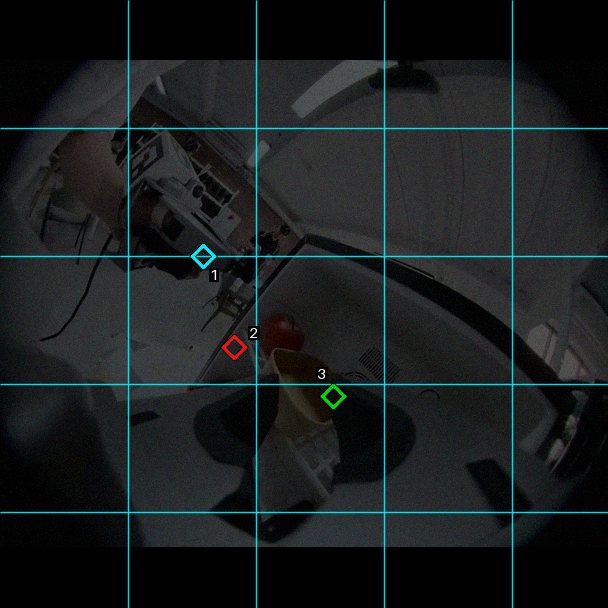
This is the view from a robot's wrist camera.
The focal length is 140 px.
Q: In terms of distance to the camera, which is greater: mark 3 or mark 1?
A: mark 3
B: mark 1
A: B
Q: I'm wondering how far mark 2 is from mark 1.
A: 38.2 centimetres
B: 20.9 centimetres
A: B
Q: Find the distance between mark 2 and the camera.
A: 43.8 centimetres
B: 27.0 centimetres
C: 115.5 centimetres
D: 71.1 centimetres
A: B
